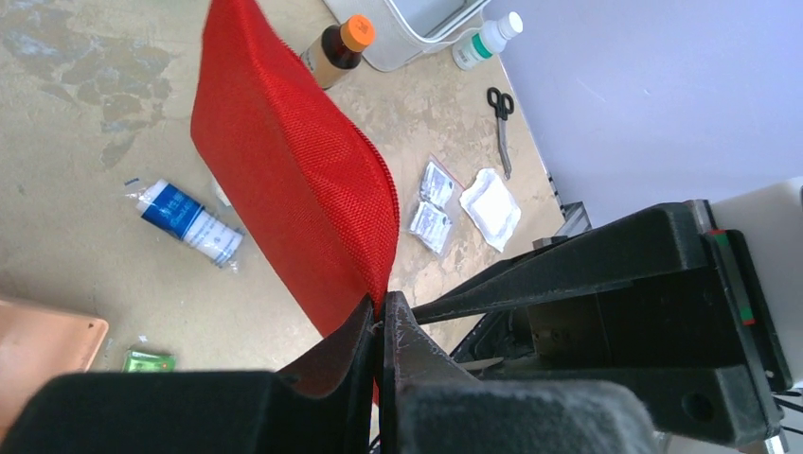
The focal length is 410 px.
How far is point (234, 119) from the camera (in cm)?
15.4
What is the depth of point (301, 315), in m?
0.409
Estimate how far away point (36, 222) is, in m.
0.292
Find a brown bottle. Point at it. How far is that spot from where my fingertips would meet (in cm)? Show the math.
Where the fingertips would meet: at (386, 299), depth ≈ 14.8 cm
Brown bottle: at (332, 56), depth ≈ 39.2 cm
Forward = object depth - fingertip depth = 39.2 - 14.8 = 24.4 cm
Right of the fingertips ≈ -6.5 cm
Down from the fingertips ≈ -19.4 cm
Straight-line distance = √(forward² + right² + down²) = √(24.4² + (-6.5)² + (-19.4)²) = 31.8 cm
